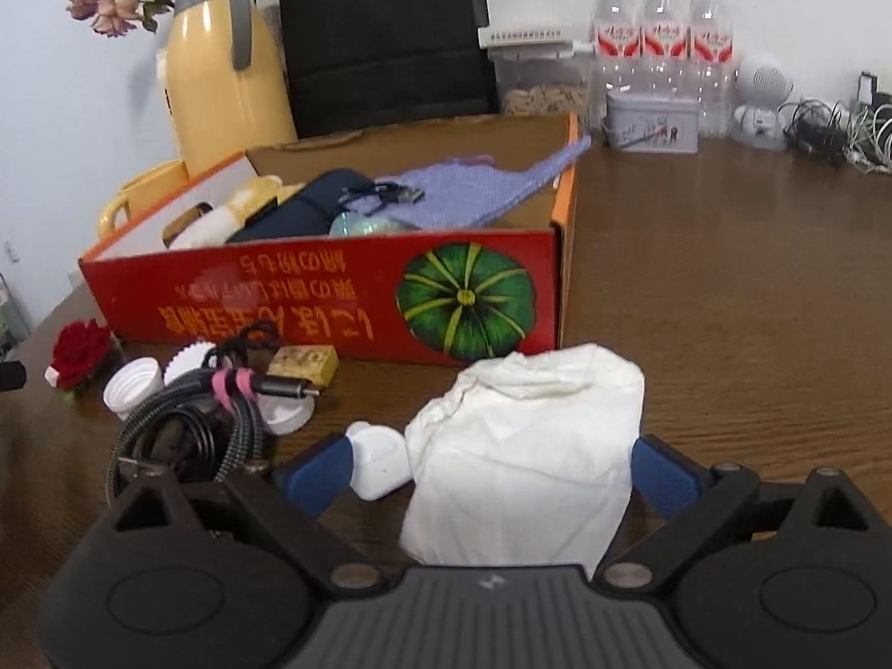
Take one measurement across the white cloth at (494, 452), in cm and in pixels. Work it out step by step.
Real size ≈ 6.8 cm
Edge pixels: (408, 447), (629, 461)
Size in the image = √((629 − 408)² + (461 − 447)²) = 221 px
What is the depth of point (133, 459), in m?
0.16
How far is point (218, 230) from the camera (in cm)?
29.6
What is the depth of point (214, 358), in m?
0.21
